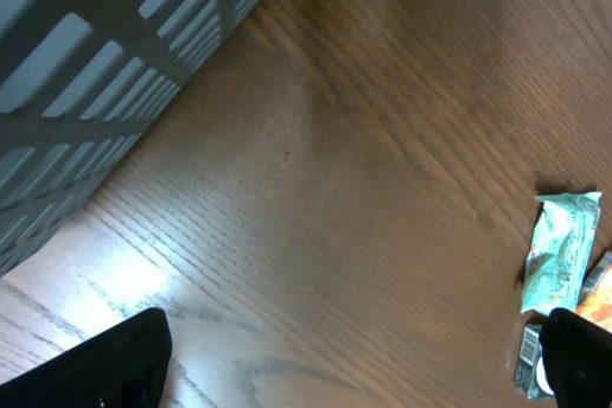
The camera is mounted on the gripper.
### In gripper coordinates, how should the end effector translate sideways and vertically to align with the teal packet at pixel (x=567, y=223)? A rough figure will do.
Right 19 cm, then down 9 cm.

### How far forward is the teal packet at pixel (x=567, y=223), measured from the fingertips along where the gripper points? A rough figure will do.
22 cm.

